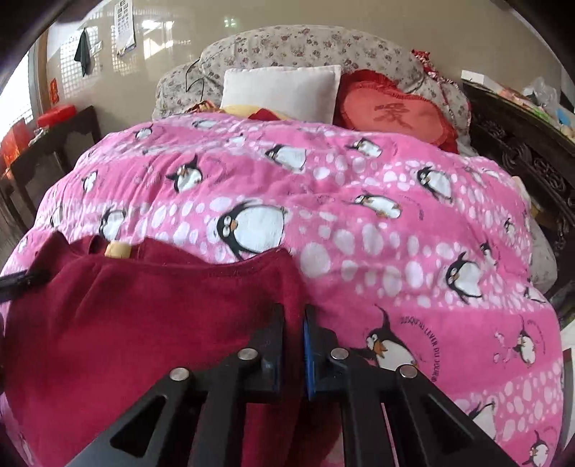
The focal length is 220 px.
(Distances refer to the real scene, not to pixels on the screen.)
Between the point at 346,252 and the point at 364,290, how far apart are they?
0.027 metres

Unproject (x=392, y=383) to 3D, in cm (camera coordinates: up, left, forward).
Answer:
(-4.5, -3.7, 6.3)

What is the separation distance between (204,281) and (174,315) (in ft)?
0.100

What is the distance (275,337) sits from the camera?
0.287ft

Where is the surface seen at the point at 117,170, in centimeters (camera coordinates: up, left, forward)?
(11.1, 22.4, 21.1)

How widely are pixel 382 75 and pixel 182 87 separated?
0.765 m

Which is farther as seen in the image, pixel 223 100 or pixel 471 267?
pixel 223 100

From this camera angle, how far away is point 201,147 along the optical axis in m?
0.240

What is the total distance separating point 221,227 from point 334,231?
0.078m

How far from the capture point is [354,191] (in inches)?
8.34

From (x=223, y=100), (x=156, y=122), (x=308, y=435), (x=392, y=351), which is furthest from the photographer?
(x=223, y=100)

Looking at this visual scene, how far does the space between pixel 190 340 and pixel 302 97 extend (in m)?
0.671

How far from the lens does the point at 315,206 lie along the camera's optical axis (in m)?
0.167

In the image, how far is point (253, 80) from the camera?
0.551 metres

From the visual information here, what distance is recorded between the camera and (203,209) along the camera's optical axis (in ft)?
0.541

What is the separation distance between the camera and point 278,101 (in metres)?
0.538

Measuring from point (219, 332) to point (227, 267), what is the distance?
0.132ft

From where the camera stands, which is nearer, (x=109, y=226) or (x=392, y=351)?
(x=392, y=351)

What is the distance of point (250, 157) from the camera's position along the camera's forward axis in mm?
220

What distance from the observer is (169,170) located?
205mm

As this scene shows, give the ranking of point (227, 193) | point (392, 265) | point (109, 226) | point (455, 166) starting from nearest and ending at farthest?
1. point (392, 265)
2. point (227, 193)
3. point (109, 226)
4. point (455, 166)

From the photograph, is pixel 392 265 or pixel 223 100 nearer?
pixel 392 265

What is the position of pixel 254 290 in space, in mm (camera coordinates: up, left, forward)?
(-21, 21, 129)
